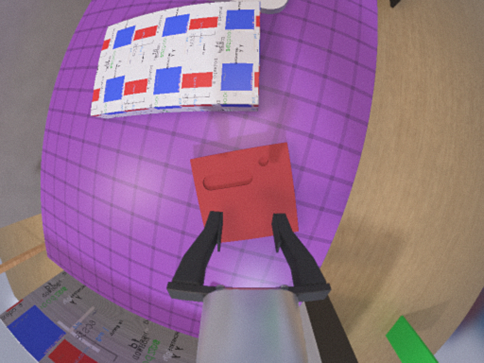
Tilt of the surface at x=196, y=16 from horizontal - 0°
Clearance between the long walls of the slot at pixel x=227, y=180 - 1.7cm
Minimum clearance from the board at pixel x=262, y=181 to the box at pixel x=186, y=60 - 4.1cm
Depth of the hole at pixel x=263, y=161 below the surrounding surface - 0.4cm
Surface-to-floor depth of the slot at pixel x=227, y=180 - 0.4cm
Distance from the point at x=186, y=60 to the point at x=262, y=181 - 15.8cm
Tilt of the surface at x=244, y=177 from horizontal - 0°
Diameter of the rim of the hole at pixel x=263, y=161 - 1.1cm
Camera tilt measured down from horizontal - 81°
